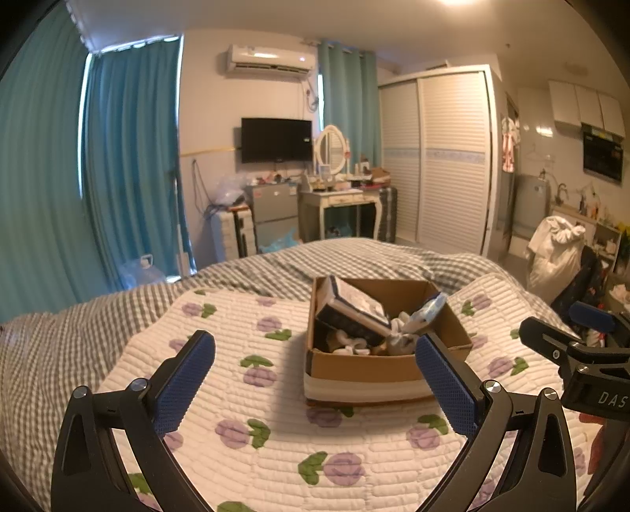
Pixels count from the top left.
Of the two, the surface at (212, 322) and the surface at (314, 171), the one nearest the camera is the surface at (212, 322).
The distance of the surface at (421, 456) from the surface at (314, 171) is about 240.9 centimetres.
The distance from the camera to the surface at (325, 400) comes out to 27.9 centimetres.
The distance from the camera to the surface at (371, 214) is 252.2 centimetres.
